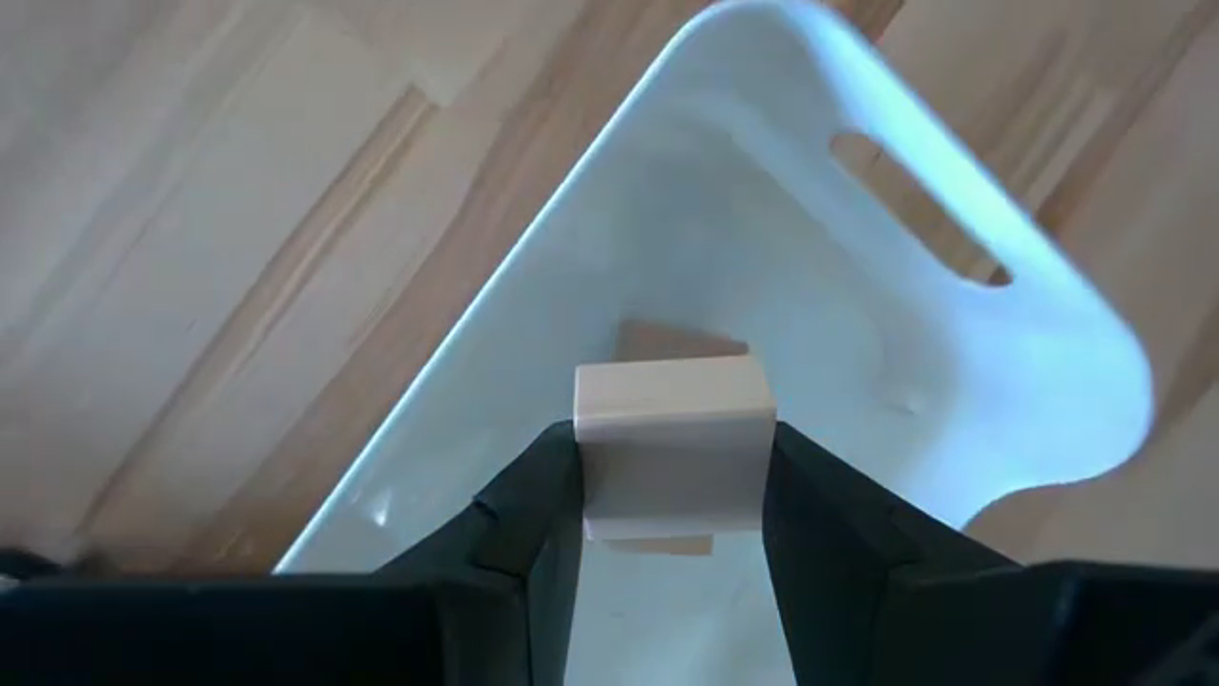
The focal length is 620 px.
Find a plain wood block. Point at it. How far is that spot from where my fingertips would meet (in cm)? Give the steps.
Where the fingertips would meet: pixel (671, 456), depth ≈ 11.0 cm
Plain wood block: pixel (675, 416), depth ≈ 9.3 cm
Forward = object depth - fingertip depth = 9.3 - 11.0 = -1.7 cm
Right of the fingertips ≈ -0.1 cm
Down from the fingertips ≈ -0.9 cm
Distance = √(forward² + right² + down²) = √((-1.7)² + (-0.1)² + (-0.9)²) = 1.9 cm
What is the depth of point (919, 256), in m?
0.213
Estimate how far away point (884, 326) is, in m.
0.213
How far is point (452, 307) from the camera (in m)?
0.180
